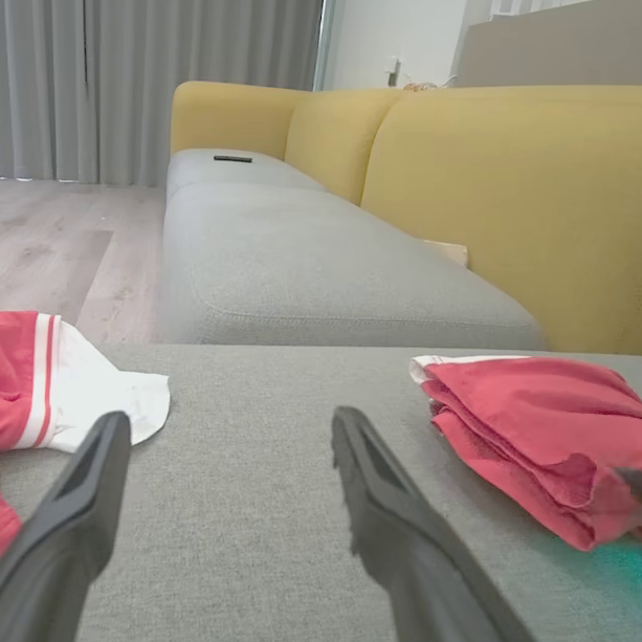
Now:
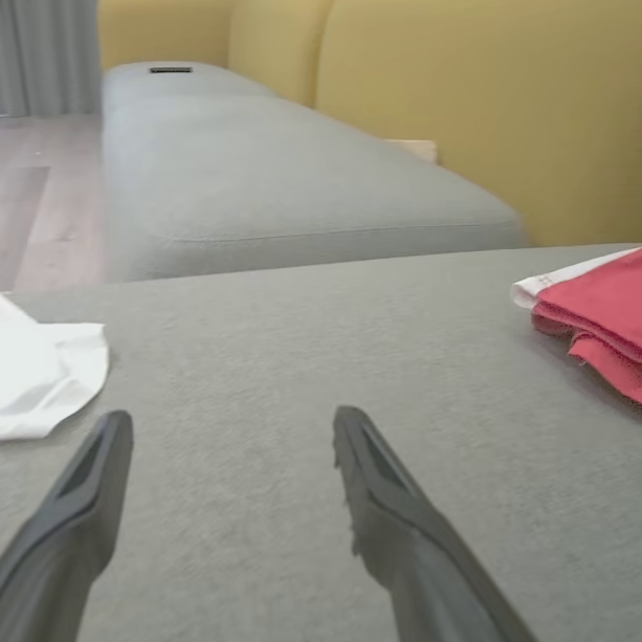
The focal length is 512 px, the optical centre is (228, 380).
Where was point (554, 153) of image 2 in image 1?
[572, 269]
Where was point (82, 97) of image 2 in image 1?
[148, 172]
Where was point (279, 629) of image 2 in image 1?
[286, 612]
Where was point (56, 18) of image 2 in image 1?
[134, 102]
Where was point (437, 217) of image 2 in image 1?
[459, 315]
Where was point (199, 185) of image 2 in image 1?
[250, 268]
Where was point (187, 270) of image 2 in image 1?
[233, 339]
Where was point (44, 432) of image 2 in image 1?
hidden
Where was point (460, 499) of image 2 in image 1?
hidden
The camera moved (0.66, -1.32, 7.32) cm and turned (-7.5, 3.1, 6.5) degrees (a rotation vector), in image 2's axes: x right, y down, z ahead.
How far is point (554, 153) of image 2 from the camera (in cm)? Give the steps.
Match in image 1: (572, 269)
Lens distortion: too large to triangulate
Depth by eye: about 70.4 cm
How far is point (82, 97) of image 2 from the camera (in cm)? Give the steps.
Match in image 1: (148, 172)
Lens distortion: small
With the camera's turn undone = (148, 172) rotated by (7.5, -3.1, -6.5) degrees = (84, 99)
Disparity in x = 84 - 82 = 2 px, too small to triangulate
Depth by eye: about 336.5 cm
